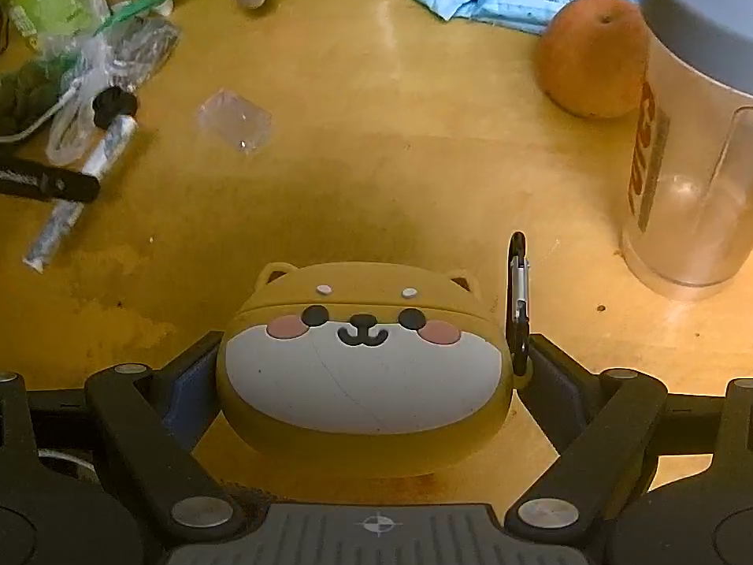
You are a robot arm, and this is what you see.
Suppose the grey-lidded shaker bottle at (x=732, y=81) gets flicked horizontally so it leaves the picture as soon as possible. Does it go left or right?

Right.

If someone blew on the grey-lidded shaker bottle at (x=732, y=81) from the side facing away from the middle of the photo, which way would it drift in the image, right or left?

Left.

